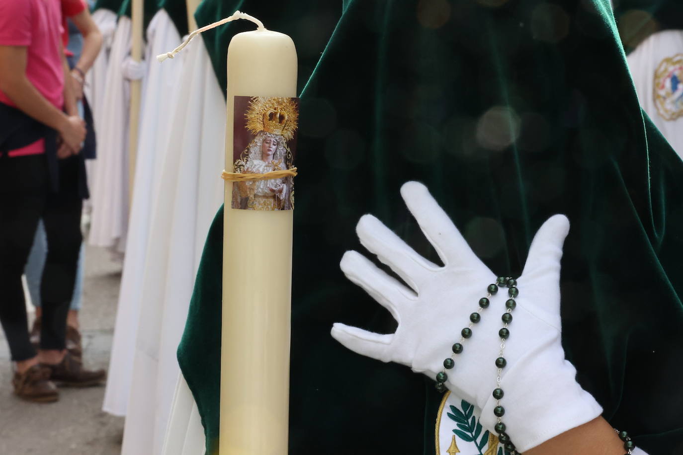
Measured in 3D, the distance from the white cord on candle at (208, 27) to the raffia twine tie at (257, 176) is 13.5 centimeters.
In camera coordinates, the devotional image sticker at (264, 152) has a depth of 88.2 centimeters.
Point (187, 349) sits deeper in the scene than the raffia twine tie at (257, 176), by 21.3 centimeters.
